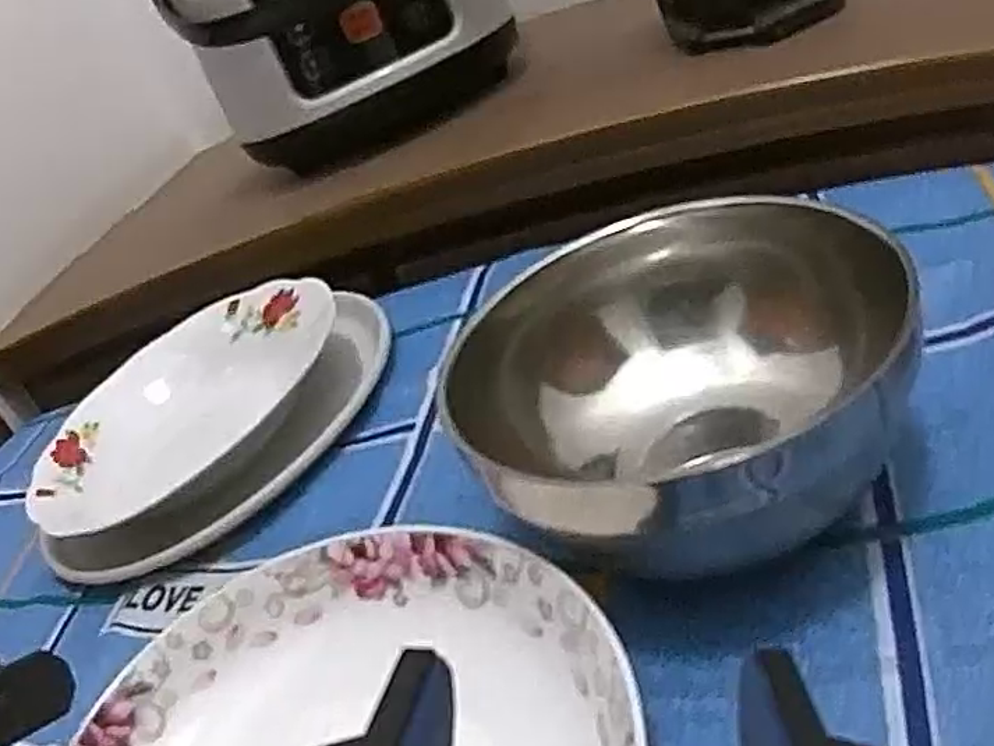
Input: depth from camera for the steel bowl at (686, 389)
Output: 25.9 cm.
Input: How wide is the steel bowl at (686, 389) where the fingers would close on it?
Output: 11.5 cm.
